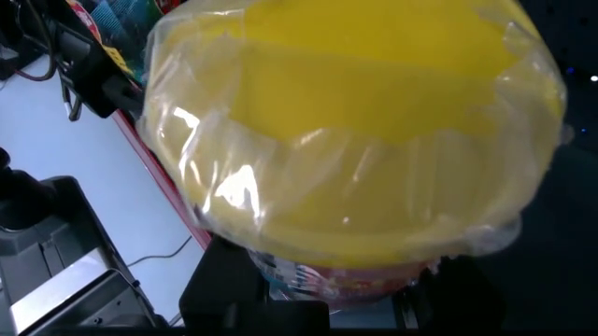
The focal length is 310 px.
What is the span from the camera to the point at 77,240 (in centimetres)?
49.1

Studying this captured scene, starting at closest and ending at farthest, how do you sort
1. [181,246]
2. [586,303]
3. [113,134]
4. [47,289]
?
1. [586,303]
2. [47,289]
3. [181,246]
4. [113,134]

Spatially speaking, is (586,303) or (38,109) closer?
(586,303)

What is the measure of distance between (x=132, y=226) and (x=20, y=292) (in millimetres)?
1047

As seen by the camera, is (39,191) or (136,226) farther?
(136,226)

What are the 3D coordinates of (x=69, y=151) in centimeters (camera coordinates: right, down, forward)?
(-131.9, -9.6, 174.5)

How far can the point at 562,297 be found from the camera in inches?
8.70

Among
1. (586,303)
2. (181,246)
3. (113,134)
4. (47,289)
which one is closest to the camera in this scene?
(586,303)

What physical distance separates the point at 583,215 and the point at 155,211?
4.916 ft

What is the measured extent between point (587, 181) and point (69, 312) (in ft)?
2.065

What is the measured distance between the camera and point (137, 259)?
4.408 feet

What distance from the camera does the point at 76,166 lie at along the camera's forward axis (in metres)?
1.676

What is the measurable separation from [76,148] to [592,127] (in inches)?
84.04

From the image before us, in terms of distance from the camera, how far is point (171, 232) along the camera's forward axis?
1361mm

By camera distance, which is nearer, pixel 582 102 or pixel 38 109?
pixel 582 102

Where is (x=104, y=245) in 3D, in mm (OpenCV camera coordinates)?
(-310, 125, 484)

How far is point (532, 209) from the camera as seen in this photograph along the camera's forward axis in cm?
25.4

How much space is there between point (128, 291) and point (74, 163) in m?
1.593

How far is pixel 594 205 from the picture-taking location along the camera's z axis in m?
0.243

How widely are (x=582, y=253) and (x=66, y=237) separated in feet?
2.146

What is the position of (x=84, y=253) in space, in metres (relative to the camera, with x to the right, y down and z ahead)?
(-0.335, 0.134, 0.475)

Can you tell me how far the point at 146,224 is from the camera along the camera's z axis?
4.630 ft

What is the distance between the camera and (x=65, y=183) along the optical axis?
1.832ft
